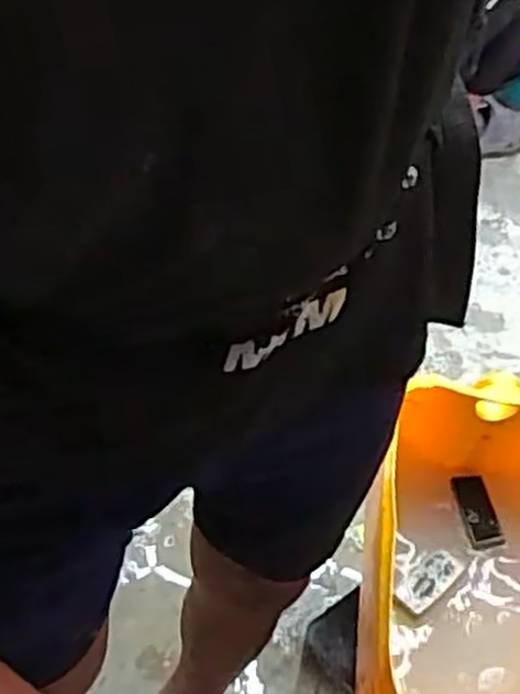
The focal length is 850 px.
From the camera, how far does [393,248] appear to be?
494mm

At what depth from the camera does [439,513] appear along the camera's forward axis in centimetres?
100.2

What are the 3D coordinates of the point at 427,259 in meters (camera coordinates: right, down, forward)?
(0.099, -0.050, 0.516)

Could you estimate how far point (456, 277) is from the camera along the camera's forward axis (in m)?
0.536

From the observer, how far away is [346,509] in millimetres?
681

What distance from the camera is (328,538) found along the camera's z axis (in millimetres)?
701

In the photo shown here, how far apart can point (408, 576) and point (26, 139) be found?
693 millimetres

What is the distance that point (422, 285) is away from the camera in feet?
1.726

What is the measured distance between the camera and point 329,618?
958 mm

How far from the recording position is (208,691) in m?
1.048

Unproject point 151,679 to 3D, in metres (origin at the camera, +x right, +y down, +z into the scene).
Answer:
(-0.162, 0.493, 1.208)

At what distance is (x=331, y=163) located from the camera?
339mm

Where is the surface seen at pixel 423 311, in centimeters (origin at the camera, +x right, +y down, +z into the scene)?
(10.3, -2.0, 54.2)
